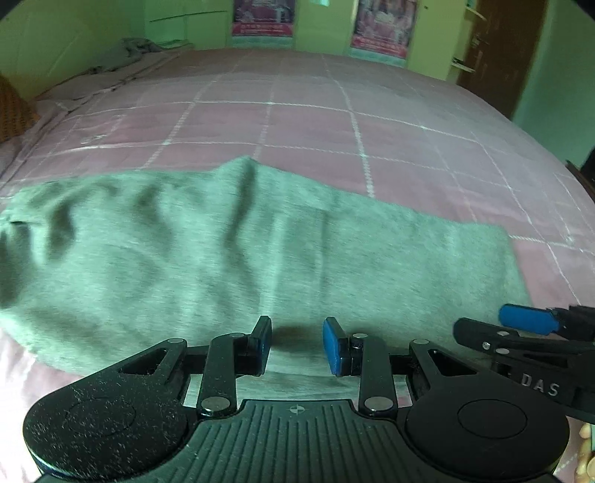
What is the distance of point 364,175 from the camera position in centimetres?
33.9

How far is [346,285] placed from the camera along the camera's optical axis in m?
0.217

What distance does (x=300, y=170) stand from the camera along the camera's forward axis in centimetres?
33.1

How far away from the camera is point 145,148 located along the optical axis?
35.3 centimetres

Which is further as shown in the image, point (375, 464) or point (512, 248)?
point (512, 248)

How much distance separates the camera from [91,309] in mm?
176

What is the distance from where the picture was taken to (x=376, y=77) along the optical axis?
752 millimetres

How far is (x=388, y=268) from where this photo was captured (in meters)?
0.230

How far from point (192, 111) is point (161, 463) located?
52.3 centimetres

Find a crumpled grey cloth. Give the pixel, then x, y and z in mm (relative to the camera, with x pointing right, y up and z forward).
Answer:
[137,46], at (-695, 898, 785)

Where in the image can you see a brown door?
(501, 48)

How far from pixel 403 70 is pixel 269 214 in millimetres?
1192

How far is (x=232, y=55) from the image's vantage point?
870 mm

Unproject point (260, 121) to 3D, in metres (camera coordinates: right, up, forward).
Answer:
(-0.062, 0.218, 0.414)

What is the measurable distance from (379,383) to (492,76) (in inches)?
114.23

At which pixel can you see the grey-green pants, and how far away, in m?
(260,253), 0.229 m

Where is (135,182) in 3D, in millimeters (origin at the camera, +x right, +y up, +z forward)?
(-179, 78, 259)

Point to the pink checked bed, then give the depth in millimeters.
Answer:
[334,123], 432 millimeters

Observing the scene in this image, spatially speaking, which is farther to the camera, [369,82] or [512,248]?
[369,82]

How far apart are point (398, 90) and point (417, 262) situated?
2.236 ft

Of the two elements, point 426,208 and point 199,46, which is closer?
point 426,208
